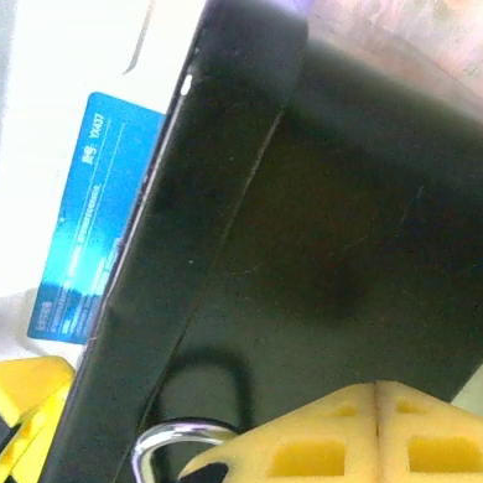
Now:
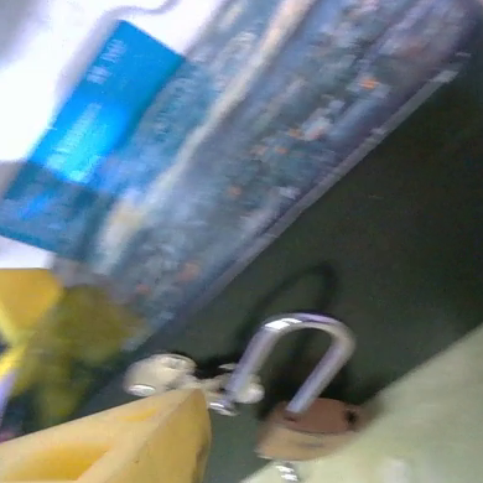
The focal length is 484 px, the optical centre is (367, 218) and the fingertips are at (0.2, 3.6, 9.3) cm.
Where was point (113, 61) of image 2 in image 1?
[98, 136]
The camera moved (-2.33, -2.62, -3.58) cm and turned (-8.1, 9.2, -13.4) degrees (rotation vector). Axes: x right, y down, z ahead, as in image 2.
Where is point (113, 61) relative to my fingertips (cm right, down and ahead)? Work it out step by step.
Same point in image 1: (98, 136)
Lens distortion: small
Without the rotation = (98, 136) rotated by (8.1, -9.2, 13.4) degrees = (10, -31)
Disparity in x = 10 - 113 = -103 px
Pixels from centre = 10 - 367 = -357 px
Depth = (focal length * move right - pixels from centre * move ahead) / disparity = (484 * (-2.33) - (-357) * (-3.58)) / (-103) = (-1127.72 - 1278.06) / (-103) = -2405.78 / (-103) = 23.4 cm
Right of the camera: about -12.4 cm
Down from the camera: about -7.7 cm
Offset = (right, down, depth) - fingertips = (-12.4, -7.7, 23.4) - (0.2, 3.6, 9.3) = (-12.6, -11.3, 14.1) cm
Between the fingers? no
